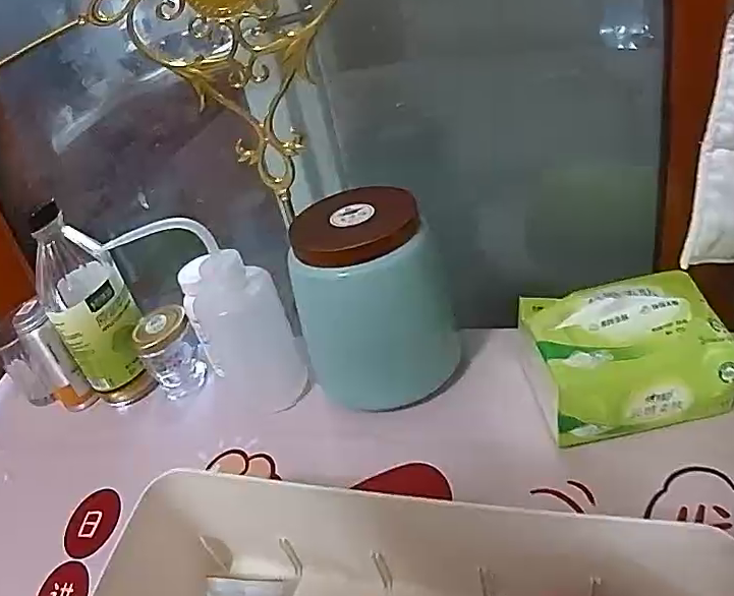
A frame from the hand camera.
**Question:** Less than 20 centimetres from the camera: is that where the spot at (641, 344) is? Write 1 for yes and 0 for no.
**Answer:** 0

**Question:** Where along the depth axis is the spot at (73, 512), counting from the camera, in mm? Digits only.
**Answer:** 461

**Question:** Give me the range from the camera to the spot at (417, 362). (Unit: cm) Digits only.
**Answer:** 43.4

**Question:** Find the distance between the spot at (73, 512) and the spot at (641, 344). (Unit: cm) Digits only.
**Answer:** 45.5

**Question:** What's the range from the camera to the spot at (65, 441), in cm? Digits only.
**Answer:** 54.0

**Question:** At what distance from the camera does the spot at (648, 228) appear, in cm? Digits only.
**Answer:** 46.5

